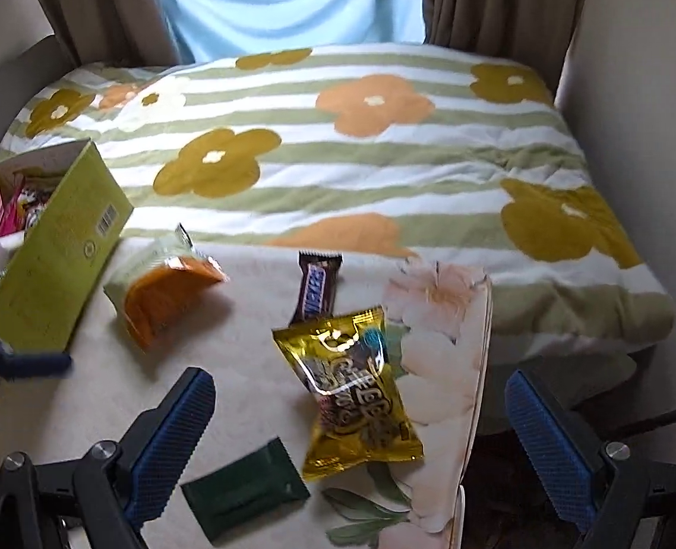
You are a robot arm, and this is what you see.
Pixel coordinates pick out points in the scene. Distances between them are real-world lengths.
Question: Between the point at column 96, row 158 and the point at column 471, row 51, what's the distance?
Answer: About 116.1 cm apart.

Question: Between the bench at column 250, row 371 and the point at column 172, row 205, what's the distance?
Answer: About 50.9 cm apart.

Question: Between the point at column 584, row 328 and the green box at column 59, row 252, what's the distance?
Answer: About 62.3 cm apart.

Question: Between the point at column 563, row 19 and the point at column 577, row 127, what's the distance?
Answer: About 38.0 cm apart.

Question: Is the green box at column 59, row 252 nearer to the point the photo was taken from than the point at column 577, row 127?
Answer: Yes

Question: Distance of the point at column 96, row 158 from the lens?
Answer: Looks like 32.8 cm.

